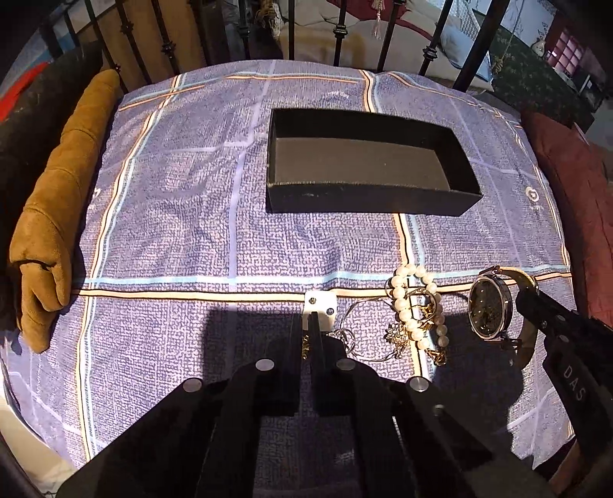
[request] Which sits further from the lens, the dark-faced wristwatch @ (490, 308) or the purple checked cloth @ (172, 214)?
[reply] purple checked cloth
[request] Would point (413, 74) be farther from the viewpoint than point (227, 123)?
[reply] Yes
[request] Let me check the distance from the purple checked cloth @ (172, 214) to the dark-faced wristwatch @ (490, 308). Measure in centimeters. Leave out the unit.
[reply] 26.1
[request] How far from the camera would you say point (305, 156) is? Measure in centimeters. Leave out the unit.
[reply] 22.0
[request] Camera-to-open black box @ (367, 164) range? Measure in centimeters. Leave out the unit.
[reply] 22.1
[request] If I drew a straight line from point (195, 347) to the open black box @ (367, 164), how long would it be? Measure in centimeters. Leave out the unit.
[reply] 22.8
